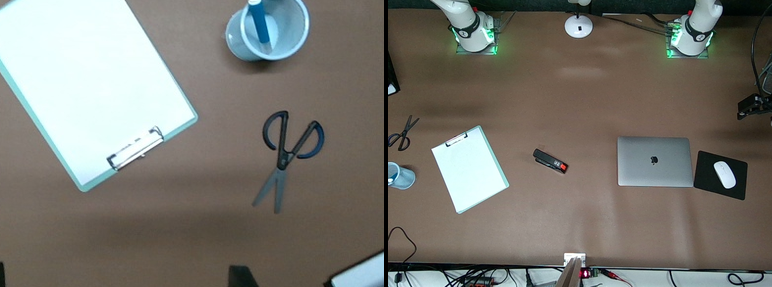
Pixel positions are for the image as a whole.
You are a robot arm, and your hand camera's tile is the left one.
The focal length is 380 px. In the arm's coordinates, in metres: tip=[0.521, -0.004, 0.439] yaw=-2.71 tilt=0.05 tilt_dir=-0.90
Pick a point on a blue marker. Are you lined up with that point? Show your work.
Blue marker: at (259, 23)
Going straight down, the gripper lands at: (138, 154)
Error right in the image: about 0.168 m
Error up in the image: about 0.185 m
Image right, in the arm's axes = (cos(yaw), sin(yaw)) = (cos(-2.71), sin(-2.71)) = (-0.908, -0.418)
Image up, in the arm's axes = (-sin(yaw), cos(yaw)) = (0.418, -0.908)
Move = error right * image right + error up * image up = 0.168 * (-0.908, -0.418) + 0.185 * (0.418, -0.908) = (-0.075, -0.238) m
Target = tip + move = (0.521, -0.004) + (-0.075, -0.238) = (0.446, -0.242) m
Length of the move = sqrt((-0.075)^2 + (-0.238)^2) = 0.250 m
Lined up (within 0.02 m)? 0.250 >= 0.02, so no
